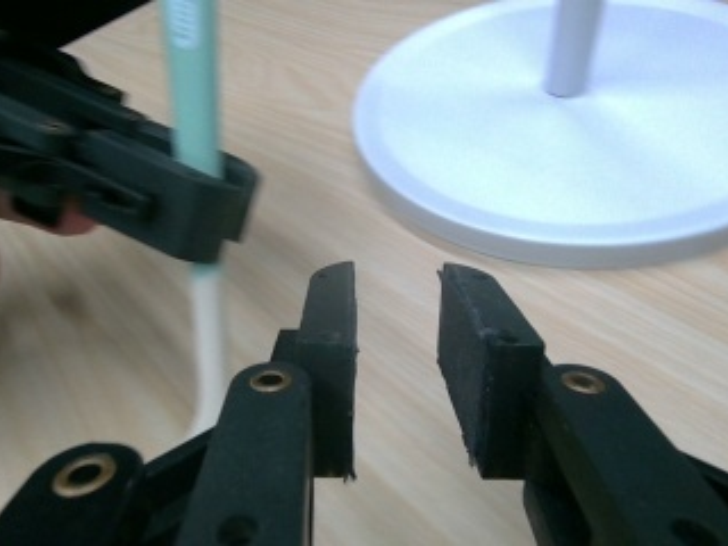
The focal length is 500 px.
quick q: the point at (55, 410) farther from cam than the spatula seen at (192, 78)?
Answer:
yes
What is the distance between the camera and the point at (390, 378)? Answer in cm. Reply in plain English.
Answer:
The estimated depth of the point at (390, 378) from the camera is 16.9 centimetres.
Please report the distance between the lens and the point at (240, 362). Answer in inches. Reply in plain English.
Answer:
The point at (240, 362) has a depth from the camera of 7.2 inches.
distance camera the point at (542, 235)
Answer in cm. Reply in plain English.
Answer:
The z-distance from the camera to the point at (542, 235) is 18.2 centimetres.
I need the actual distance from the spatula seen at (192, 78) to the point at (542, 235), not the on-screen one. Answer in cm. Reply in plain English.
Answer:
The spatula seen at (192, 78) and the point at (542, 235) are 12.9 centimetres apart.
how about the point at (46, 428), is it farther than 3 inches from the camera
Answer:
yes
